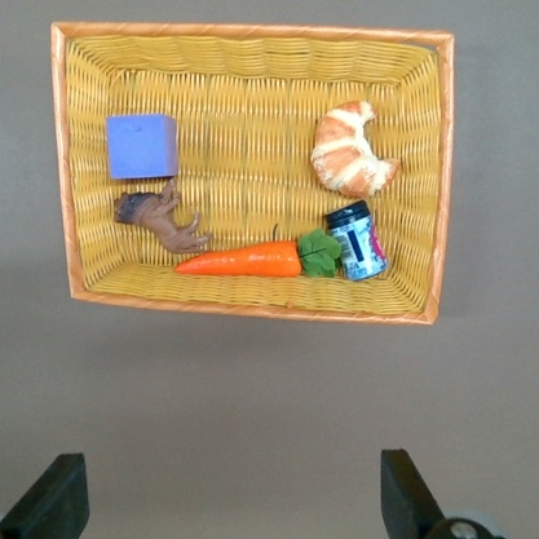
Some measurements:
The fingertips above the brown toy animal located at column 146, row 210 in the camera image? No.
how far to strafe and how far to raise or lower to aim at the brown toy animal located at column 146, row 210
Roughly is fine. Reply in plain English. The horizontal and vertical correction to target the brown toy animal located at column 146, row 210 is 121 millimeters left and 87 millimeters up.
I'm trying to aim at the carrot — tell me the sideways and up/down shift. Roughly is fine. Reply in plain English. Getting the TCP in line with the carrot takes 13 millimeters right and 34 millimeters up.
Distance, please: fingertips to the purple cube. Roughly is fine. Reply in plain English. Straight-line range from the fingertips to the purple cube: 414 millimeters.
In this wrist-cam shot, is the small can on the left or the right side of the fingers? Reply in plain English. To reach the small can, the hand has to go right.
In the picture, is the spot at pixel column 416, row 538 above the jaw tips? No.
